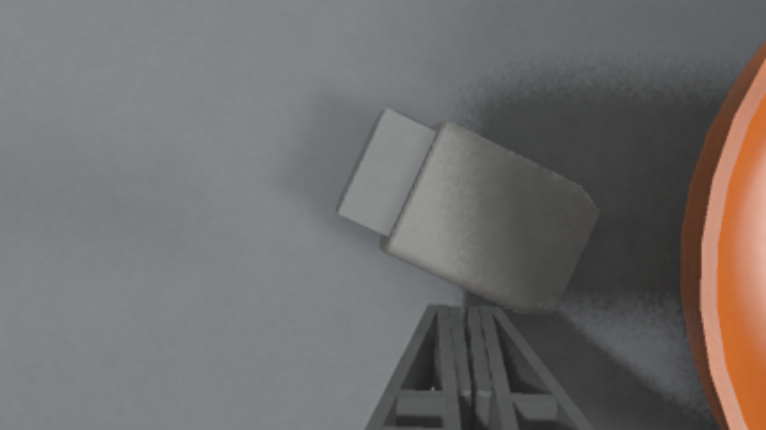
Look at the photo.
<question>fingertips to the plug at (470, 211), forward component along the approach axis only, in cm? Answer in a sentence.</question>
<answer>The approach-axis offset between the TCP and the plug at (470, 211) is 3.4 cm.</answer>
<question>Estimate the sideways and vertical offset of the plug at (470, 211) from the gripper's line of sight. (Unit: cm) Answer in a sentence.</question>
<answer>To line the gripper up with the plug at (470, 211), it should move 0.3 cm right and 1.1 cm up.</answer>
